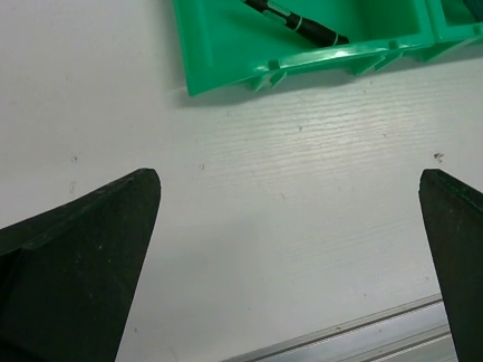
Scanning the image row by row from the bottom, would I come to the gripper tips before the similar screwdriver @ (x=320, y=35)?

yes

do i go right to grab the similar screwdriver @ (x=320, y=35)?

yes

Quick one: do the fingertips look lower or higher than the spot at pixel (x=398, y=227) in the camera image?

higher

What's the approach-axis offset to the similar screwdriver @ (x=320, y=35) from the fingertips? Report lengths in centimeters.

20.0

